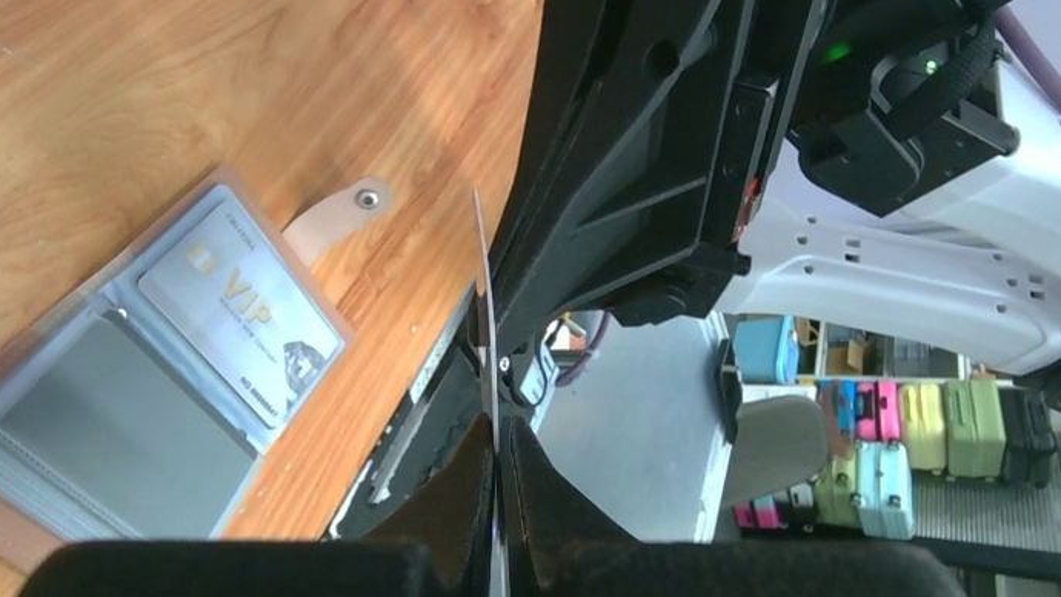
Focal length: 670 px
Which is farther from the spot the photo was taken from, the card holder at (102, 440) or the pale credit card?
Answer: pale credit card
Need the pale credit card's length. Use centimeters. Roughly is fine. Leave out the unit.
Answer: 9
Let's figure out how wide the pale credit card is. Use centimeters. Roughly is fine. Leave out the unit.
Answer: 5
